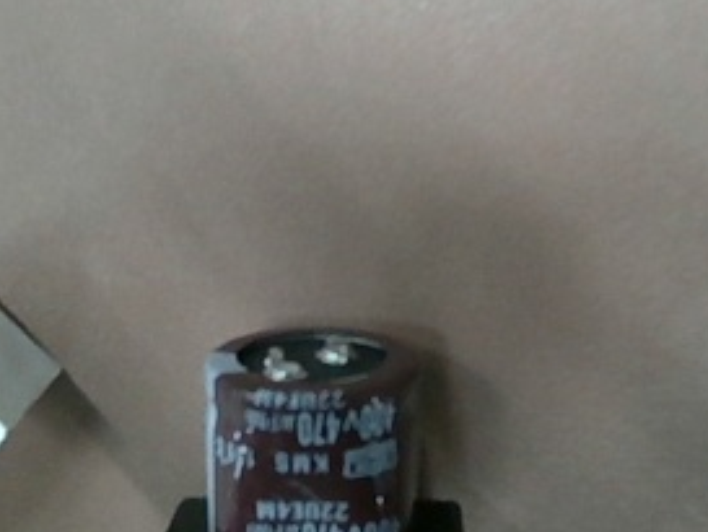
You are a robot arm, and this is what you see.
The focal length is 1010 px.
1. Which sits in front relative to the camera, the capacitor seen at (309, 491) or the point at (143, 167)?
capacitor seen at (309, 491)
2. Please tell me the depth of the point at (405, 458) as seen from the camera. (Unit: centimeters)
14.0
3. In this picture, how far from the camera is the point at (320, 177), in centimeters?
15.9
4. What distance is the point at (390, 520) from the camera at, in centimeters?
13.8
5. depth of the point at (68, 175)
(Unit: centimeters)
16.6
